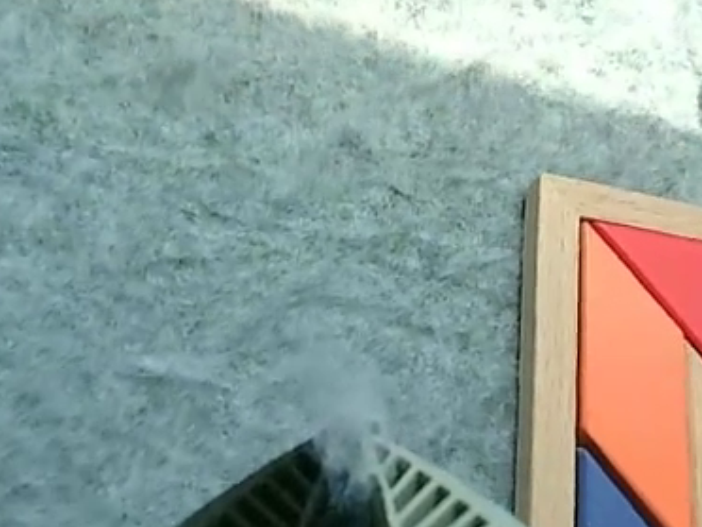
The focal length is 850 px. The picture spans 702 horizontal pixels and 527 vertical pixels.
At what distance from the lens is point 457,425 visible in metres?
0.183

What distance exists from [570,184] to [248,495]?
0.121m

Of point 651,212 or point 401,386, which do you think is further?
point 651,212

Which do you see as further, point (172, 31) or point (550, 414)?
point (172, 31)

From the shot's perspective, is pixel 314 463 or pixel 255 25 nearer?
pixel 314 463

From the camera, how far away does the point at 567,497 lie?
0.576ft

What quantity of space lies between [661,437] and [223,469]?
0.095m

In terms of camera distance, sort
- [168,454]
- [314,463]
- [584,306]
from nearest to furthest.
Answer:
[314,463] → [168,454] → [584,306]

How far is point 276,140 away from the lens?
0.198m

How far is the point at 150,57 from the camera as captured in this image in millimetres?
197

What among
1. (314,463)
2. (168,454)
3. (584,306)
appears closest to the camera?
(314,463)

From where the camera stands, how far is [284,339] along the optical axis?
0.181m

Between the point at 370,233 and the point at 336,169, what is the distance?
17 mm

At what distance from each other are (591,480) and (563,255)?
0.051 metres

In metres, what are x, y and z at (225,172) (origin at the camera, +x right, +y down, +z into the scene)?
(-0.028, -0.020, 0.192)

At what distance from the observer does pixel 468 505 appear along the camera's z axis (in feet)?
0.352

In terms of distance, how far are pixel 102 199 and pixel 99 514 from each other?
0.065m

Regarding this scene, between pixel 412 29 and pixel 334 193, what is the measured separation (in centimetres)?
5.1

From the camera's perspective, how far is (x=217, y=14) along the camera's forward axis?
20.5 centimetres

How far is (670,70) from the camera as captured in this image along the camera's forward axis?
0.768 feet

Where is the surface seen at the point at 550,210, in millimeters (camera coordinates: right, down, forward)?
(46, -12, 197)

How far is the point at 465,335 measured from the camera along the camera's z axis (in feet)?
0.628

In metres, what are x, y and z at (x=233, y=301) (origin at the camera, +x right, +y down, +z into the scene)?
(-0.025, 0.008, 0.182)
